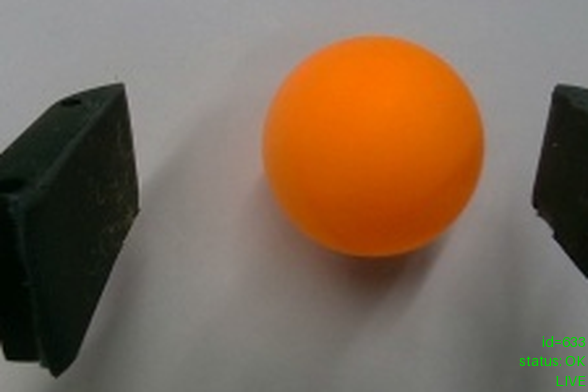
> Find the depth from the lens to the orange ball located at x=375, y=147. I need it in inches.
approximately 3.5 inches
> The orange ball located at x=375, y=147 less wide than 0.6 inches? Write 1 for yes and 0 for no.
0
